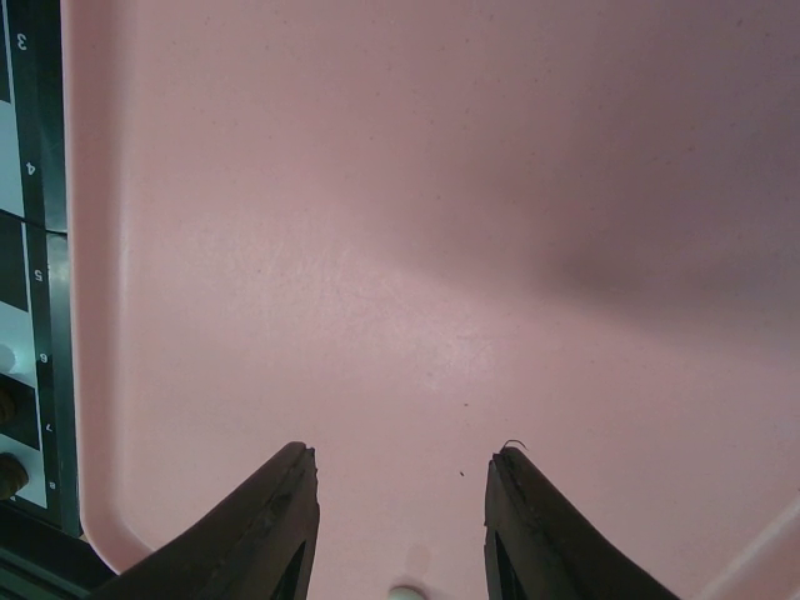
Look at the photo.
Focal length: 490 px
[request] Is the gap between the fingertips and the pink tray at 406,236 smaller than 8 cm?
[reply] yes
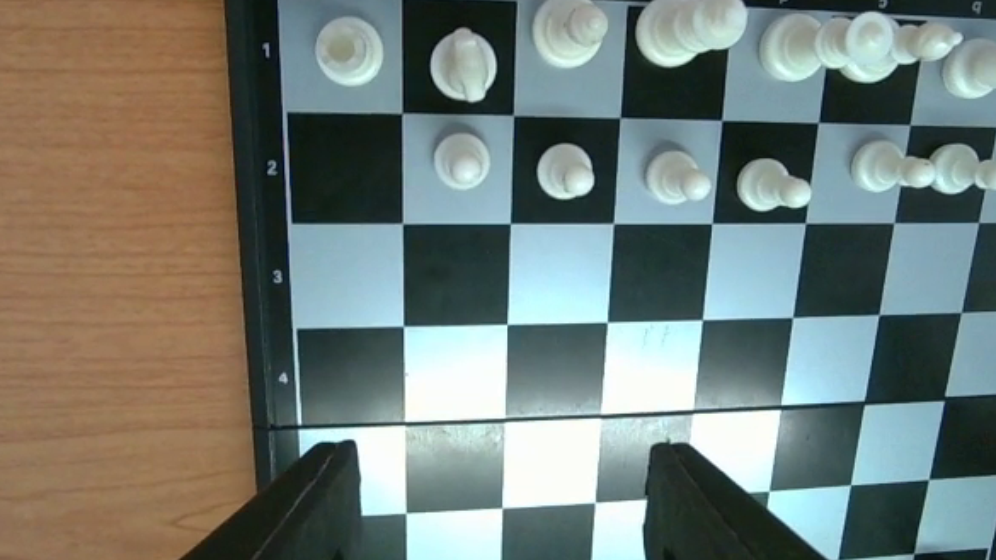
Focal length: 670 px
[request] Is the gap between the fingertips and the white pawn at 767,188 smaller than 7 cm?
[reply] no
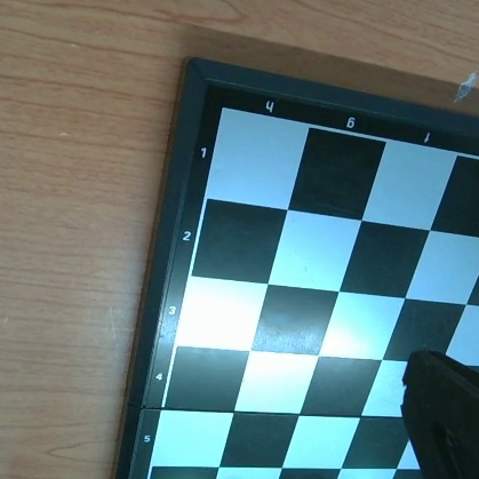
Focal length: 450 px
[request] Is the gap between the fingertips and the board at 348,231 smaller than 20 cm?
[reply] yes
